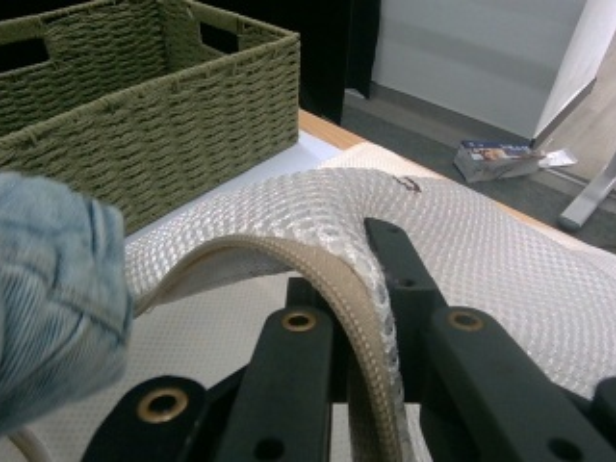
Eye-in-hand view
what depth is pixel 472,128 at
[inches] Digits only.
63.6
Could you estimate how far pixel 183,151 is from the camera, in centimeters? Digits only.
35.9
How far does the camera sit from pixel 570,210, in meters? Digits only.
1.287
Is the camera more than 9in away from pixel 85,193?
Yes.
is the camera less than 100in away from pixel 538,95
Yes.
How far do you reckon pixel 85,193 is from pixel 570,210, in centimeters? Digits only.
139.0
